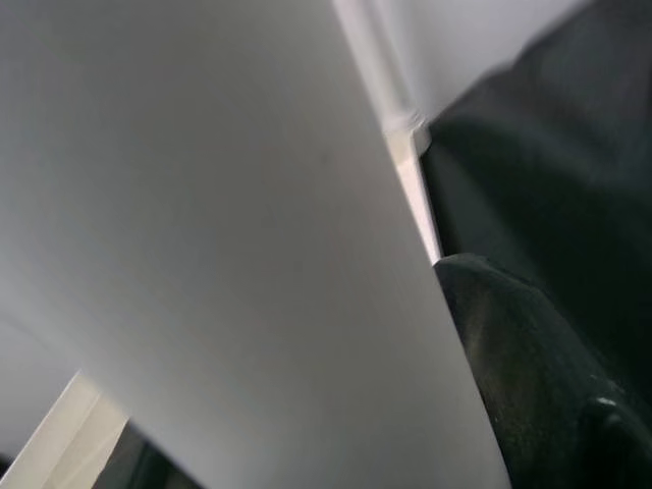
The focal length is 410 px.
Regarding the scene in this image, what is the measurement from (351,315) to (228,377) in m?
0.022

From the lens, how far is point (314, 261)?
2.50 inches

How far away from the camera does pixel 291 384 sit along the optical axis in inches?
2.65

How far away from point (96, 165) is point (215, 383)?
1.44 inches

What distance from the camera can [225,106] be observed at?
57 mm

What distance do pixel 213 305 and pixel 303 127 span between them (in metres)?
0.029

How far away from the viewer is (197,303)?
0.061 m

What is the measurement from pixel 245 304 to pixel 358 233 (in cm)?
2.0

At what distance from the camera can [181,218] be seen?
0.059 metres

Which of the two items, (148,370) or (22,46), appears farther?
(148,370)

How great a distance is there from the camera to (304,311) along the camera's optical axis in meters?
0.065

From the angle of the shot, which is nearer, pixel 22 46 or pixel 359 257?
pixel 22 46

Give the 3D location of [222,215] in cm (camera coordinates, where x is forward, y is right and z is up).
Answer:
(6.1, -1.5, 0.4)

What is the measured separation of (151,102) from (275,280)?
30 millimetres

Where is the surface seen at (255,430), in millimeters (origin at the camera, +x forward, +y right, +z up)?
(70, -12, -32)

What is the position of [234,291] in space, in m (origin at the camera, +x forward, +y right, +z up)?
(0.062, -0.014, -0.008)

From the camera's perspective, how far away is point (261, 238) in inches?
2.44

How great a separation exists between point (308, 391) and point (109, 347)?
3.1cm

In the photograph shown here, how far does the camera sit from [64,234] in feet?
0.170

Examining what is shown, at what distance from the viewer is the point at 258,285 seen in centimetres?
6.3
